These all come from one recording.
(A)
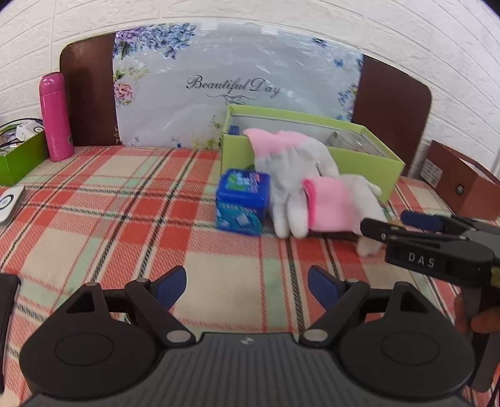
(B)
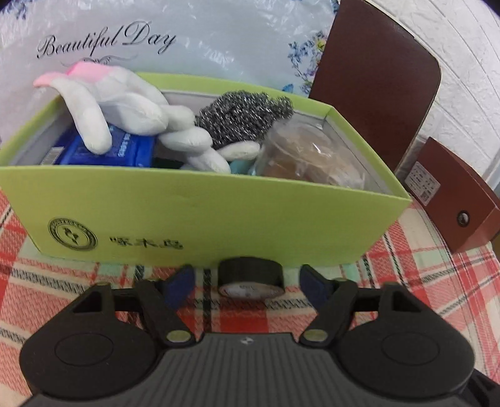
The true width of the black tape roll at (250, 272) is 4.3 cm.
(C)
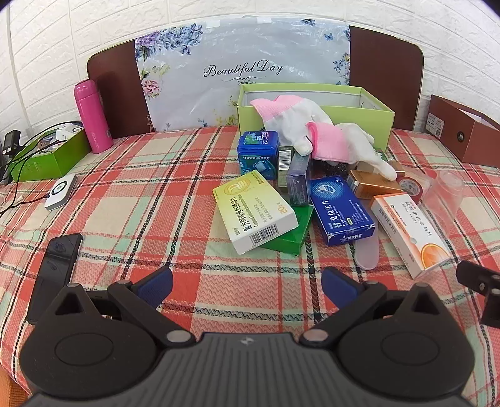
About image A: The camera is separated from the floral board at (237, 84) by 37.5 cm.
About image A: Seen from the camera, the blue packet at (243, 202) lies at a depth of 23.6 cm.
